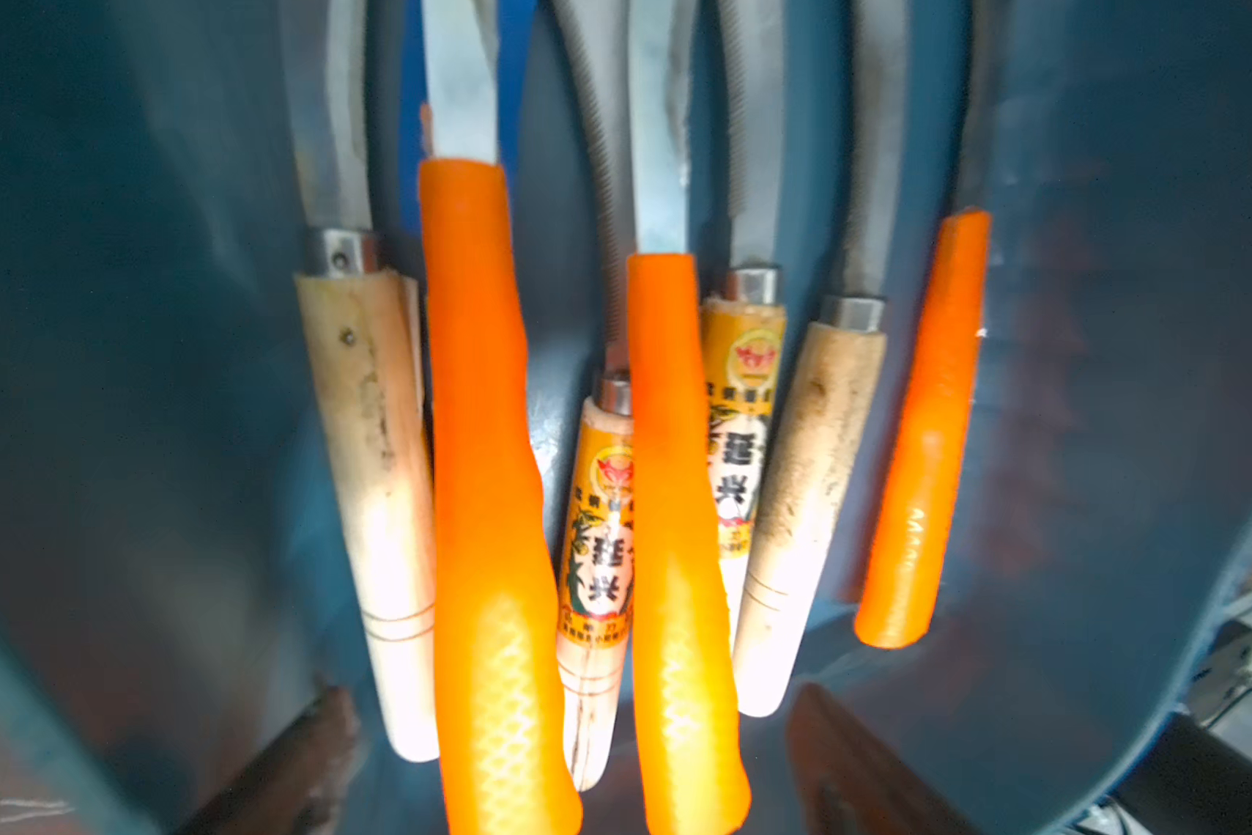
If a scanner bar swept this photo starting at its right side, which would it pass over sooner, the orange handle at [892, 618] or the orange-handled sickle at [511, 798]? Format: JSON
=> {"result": "the orange handle"}
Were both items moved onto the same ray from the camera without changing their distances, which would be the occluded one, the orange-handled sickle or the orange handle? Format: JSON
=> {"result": "the orange handle"}
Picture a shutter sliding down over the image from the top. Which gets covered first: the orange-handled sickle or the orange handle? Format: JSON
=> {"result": "the orange handle"}
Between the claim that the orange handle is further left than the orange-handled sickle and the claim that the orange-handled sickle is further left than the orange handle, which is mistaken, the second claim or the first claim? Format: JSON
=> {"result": "the first claim"}
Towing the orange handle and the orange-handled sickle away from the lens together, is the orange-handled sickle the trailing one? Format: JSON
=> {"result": "yes"}
